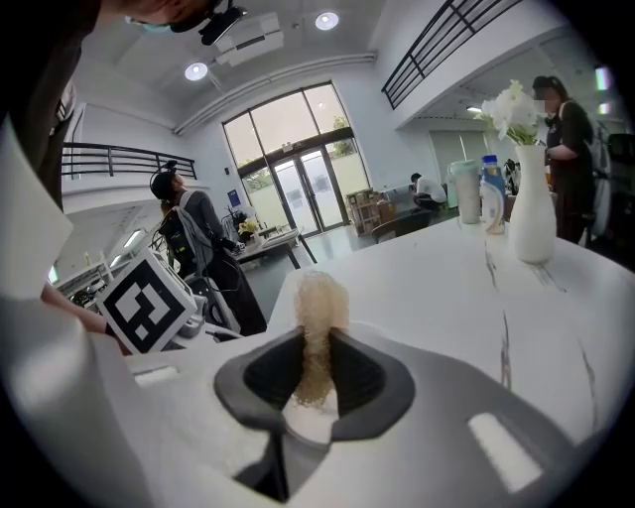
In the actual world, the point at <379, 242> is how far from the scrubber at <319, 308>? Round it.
1.2 m.
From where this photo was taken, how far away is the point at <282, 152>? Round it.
3.7 m.
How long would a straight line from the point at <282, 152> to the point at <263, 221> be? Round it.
2.1 m.
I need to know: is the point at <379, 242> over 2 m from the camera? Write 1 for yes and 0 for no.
0
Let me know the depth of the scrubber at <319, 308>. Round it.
0.1 m.
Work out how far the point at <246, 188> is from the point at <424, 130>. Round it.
5.6 m.
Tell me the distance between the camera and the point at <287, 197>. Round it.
4.1 m.
